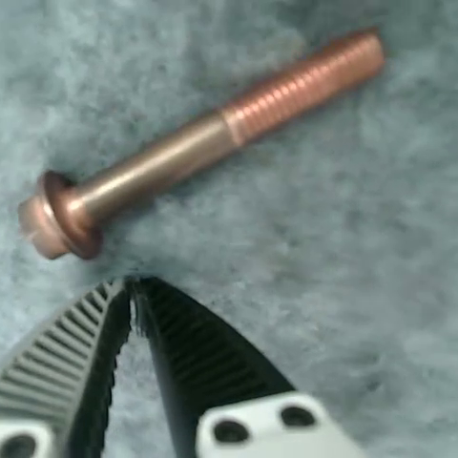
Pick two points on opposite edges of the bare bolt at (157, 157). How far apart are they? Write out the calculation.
Physical size ≈ 7.9 cm
Opposite edges: (31, 239), (344, 37)
Apparent size = sqrt((344 - 31)^2 + (239 - 37)^2) = 373 px
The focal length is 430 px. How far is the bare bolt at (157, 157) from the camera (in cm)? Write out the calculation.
Depth = focal length * physical size / apparent size = 430 * 7.9 / 373 = 9.1 cm
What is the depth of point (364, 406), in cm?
14.3
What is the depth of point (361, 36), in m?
0.08
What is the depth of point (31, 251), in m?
0.12
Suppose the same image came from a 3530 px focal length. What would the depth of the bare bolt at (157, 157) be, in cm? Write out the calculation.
Depth = focal length * physical size / apparent size = 3530 * 7.9 / 373 = 74.8 cm
